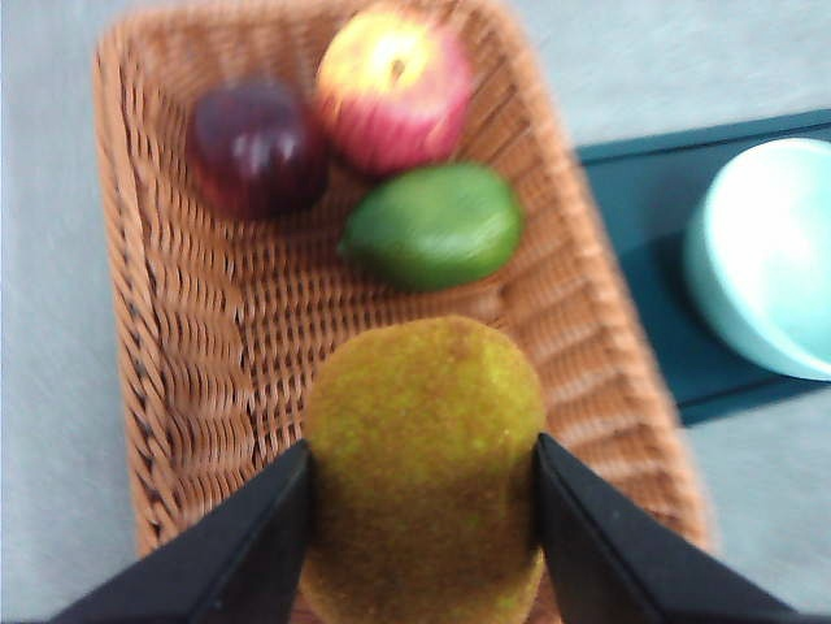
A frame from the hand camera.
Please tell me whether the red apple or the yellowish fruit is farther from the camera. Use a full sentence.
Between the red apple and the yellowish fruit, the object deeper in the scene is the red apple.
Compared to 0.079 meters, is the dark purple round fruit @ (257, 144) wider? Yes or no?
no
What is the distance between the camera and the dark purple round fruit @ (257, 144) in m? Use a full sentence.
The depth of the dark purple round fruit @ (257, 144) is 0.243 meters.
